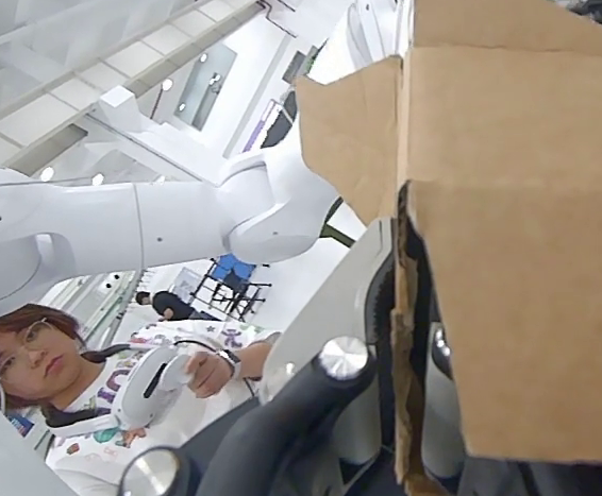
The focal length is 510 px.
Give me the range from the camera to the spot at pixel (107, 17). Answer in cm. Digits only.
588.5
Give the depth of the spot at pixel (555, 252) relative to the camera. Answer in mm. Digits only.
67
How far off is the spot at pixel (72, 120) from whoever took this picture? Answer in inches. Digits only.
212.3
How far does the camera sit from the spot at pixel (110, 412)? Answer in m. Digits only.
1.011
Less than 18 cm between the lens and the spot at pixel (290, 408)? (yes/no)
Yes.
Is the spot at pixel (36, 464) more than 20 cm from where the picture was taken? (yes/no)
Yes.
